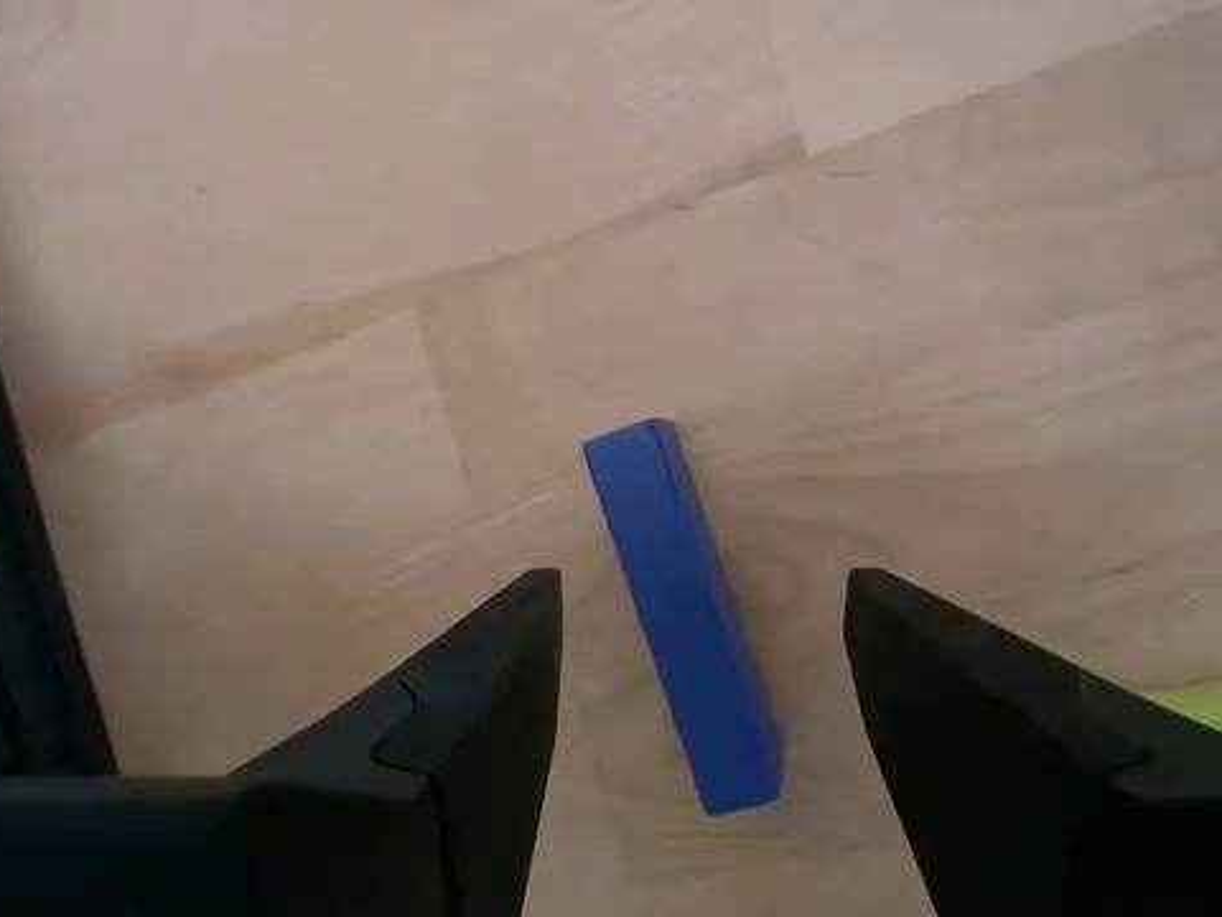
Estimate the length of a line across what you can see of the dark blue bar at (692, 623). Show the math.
Physical size ~ 7.6 cm
Opposite edges: (626, 426), (753, 805)
Size in pixels = sqrt((753 - 626)**2 + (805 - 426)**2) = 400 px
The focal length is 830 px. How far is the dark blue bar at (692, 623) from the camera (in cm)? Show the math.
Distance = focal length * physical size / size in pixels = 830 * 7.6 / 400 = 15.8 cm
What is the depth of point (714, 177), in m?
0.172
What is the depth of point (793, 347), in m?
0.171
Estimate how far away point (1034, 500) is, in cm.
16.4
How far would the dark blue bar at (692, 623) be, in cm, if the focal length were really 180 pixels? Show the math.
Distance = focal length * physical size / size in pixels = 180 * 7.6 / 400 = 3.4 cm
